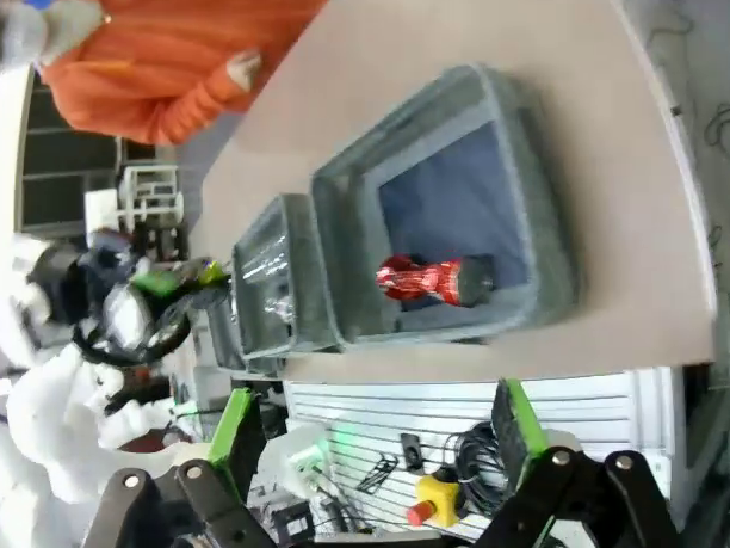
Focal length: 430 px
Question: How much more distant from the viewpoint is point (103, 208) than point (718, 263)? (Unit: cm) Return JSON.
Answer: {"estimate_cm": 379.9}

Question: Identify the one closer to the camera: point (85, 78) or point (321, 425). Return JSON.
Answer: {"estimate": "point (85, 78)"}

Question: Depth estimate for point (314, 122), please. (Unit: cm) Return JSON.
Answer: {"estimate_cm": 68.2}

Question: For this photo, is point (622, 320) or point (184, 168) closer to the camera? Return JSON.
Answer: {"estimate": "point (622, 320)"}

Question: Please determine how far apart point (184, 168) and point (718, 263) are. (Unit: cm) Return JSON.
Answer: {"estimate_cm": 530.4}

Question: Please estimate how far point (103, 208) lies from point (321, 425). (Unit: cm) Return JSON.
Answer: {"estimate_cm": 483.9}

